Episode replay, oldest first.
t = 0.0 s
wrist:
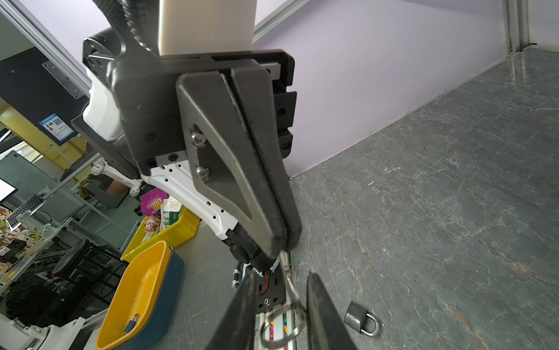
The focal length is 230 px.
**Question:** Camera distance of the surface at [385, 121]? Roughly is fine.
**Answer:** about 69 centimetres

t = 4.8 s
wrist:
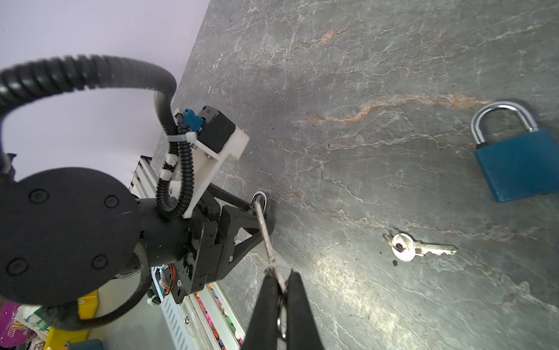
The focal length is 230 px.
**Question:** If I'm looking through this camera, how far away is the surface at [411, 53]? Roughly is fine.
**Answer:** about 21 centimetres

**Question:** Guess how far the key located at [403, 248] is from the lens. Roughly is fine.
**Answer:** about 19 centimetres

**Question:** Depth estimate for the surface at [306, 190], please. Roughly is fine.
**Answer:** about 26 centimetres

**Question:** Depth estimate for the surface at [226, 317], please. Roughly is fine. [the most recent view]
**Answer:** about 32 centimetres

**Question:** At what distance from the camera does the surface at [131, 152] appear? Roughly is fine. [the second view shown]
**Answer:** about 62 centimetres

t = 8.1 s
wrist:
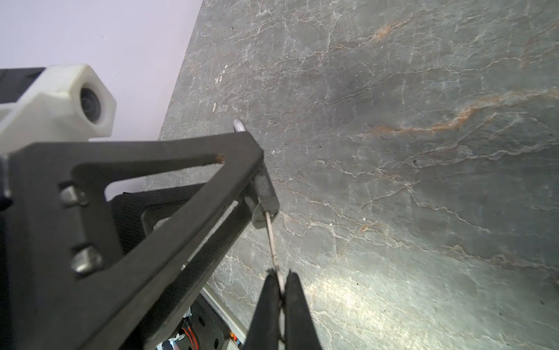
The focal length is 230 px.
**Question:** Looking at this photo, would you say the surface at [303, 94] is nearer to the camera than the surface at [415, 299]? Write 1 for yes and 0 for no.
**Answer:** 0

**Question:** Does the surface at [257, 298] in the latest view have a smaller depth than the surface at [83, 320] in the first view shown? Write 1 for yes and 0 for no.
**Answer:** 1

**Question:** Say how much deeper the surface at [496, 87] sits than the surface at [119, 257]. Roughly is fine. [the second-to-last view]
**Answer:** about 4 centimetres

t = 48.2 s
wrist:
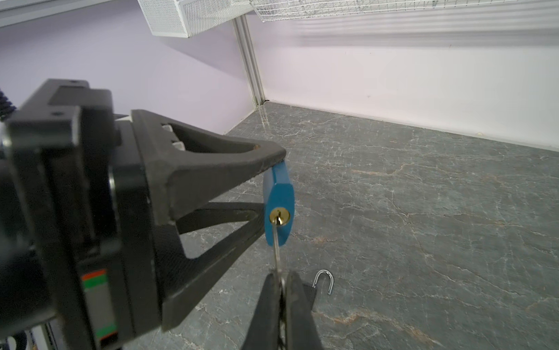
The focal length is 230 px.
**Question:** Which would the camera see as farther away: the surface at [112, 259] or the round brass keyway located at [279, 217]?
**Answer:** the round brass keyway located at [279, 217]

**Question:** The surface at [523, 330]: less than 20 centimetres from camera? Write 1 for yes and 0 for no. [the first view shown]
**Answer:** 0

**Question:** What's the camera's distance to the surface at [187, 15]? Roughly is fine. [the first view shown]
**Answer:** about 10 centimetres

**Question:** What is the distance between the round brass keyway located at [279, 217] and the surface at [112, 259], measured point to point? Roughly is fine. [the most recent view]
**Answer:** about 7 centimetres

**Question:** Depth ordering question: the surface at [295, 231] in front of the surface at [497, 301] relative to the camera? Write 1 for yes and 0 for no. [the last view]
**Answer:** 0

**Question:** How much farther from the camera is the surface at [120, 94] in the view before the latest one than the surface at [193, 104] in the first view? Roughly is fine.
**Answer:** 37 centimetres

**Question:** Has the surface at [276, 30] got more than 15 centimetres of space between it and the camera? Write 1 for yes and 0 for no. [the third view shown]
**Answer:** 1

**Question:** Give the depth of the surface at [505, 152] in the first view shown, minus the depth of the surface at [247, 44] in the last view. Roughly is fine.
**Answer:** -31 centimetres

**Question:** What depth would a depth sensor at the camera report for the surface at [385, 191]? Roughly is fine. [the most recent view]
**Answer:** about 44 centimetres

